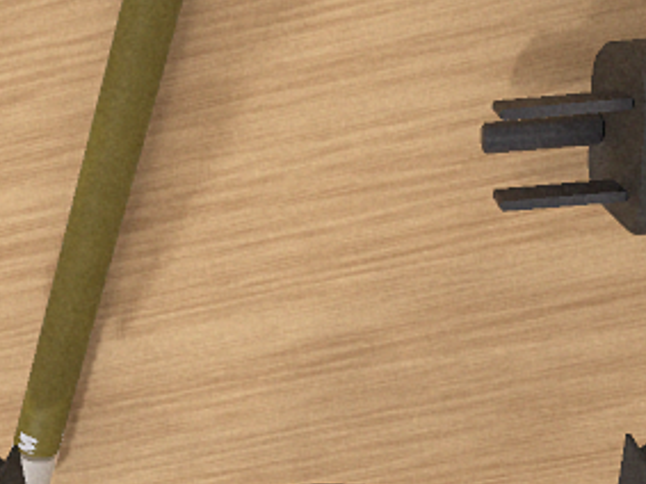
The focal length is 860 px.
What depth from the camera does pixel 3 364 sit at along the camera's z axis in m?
0.152

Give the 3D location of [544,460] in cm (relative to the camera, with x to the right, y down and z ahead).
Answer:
(4.2, 4.1, 15.9)

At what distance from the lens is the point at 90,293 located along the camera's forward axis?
14.0 centimetres

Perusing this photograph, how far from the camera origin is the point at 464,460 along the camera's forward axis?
0.522 ft

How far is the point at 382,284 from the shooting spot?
147 mm

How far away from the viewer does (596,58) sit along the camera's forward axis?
131 millimetres

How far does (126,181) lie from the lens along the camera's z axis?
134 mm

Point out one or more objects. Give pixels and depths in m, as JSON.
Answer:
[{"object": "pen", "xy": [106, 179], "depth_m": 0.132}]

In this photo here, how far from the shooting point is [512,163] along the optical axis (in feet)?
0.460

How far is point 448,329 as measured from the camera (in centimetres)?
15.0
